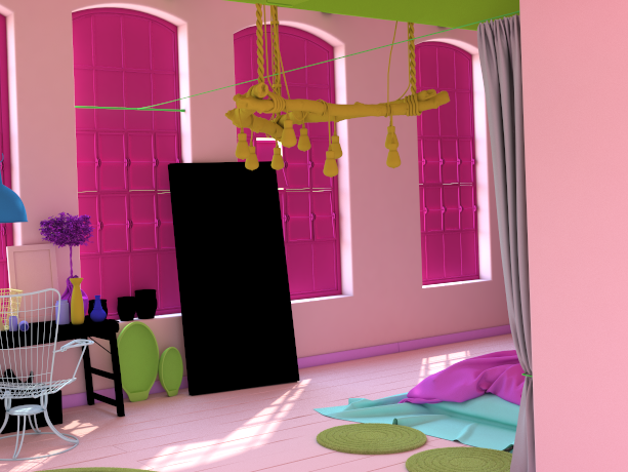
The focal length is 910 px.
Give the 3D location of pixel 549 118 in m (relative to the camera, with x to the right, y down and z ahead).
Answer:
(1.25, -0.63, 4.90)

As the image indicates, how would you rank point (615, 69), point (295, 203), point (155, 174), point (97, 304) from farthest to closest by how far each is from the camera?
point (295, 203), point (155, 174), point (97, 304), point (615, 69)

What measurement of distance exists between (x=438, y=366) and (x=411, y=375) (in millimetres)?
534

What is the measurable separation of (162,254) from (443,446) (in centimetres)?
362

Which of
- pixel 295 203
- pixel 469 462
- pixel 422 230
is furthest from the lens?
pixel 422 230

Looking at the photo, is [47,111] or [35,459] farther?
[47,111]

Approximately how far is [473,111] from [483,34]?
260 inches

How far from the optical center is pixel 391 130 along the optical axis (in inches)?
251

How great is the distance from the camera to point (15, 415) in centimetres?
666

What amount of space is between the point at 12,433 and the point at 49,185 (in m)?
2.18

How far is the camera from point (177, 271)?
28.4 ft

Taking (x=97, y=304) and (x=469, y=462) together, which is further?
(x=97, y=304)

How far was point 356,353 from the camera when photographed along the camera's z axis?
404 inches

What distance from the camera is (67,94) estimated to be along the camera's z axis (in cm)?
808

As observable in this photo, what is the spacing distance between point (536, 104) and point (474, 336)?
6.84 m

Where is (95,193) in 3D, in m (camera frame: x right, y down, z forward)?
(-2.07, -0.40, 8.49)

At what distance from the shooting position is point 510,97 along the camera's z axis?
5330 millimetres

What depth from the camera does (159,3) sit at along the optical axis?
341 inches

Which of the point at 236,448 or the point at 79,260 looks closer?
the point at 236,448

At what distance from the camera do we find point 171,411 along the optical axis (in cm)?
785

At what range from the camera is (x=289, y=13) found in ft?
31.7

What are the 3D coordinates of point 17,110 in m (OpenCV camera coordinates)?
(-2.60, -1.10, 7.79)

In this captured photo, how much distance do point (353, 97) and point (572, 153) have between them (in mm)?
5619
